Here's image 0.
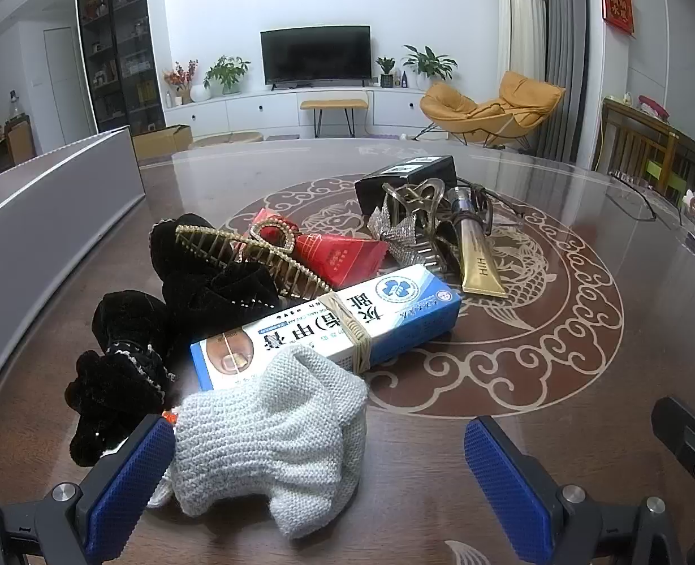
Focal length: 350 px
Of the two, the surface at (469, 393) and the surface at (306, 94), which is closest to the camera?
the surface at (469, 393)

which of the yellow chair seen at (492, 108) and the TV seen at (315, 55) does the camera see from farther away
the TV

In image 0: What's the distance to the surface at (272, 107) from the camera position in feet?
8.1 feet

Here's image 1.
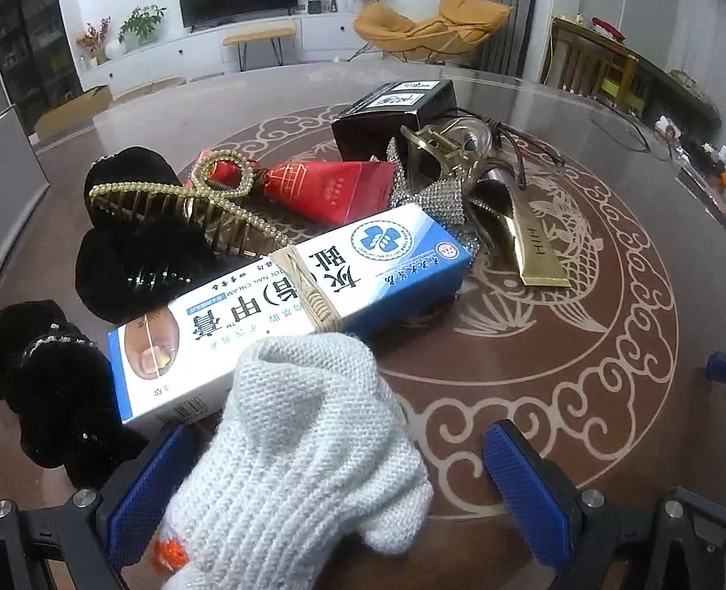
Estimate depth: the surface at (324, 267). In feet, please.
0.4 feet

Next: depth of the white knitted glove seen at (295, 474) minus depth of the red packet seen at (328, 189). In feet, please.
-0.3 feet

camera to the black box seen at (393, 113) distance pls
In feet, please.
0.6 feet

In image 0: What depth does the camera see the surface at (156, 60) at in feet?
7.1 feet

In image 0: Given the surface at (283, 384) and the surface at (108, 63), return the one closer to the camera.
the surface at (283, 384)

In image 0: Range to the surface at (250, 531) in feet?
0.4 feet

